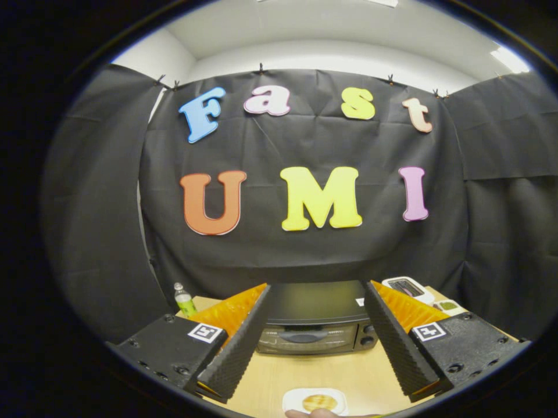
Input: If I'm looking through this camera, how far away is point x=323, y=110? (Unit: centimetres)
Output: 79.6
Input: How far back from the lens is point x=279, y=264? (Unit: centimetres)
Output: 72.5
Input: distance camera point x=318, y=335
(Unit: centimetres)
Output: 30.8
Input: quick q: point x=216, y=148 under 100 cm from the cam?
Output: yes
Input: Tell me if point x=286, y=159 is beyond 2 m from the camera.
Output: no
